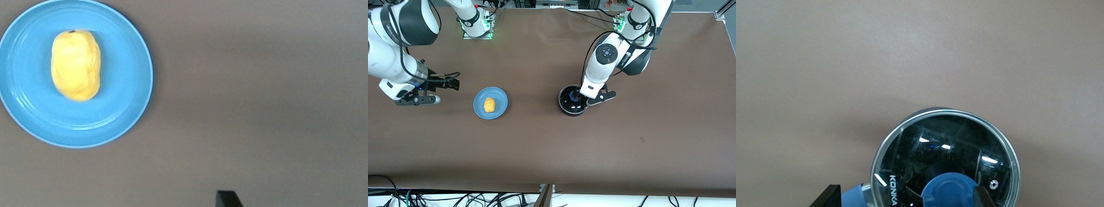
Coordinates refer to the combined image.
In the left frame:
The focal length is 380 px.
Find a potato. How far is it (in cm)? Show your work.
Pixel: (76, 65)
Edge pixels: (75, 30), (75, 100)
Size in pixels = 100 - 30 = 70 px
Physical size ≈ 8.4 cm
Depth = focal length · physical size / size in pixels = 380 · 8.4 / 70 = 45.6 cm
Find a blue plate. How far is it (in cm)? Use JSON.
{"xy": [120, 104], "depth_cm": 49.5}
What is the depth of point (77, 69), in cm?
43.9
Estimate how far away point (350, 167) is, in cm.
52.5
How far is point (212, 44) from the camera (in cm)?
48.5
